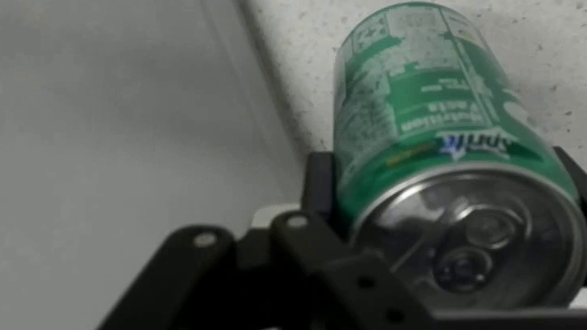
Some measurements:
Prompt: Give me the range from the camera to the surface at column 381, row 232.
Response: 13.2 centimeters

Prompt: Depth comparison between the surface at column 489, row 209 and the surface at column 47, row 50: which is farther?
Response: the surface at column 47, row 50

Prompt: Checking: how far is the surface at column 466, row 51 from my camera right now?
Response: 16.2 centimeters

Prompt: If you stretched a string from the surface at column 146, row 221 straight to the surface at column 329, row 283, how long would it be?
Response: 25.2 centimeters

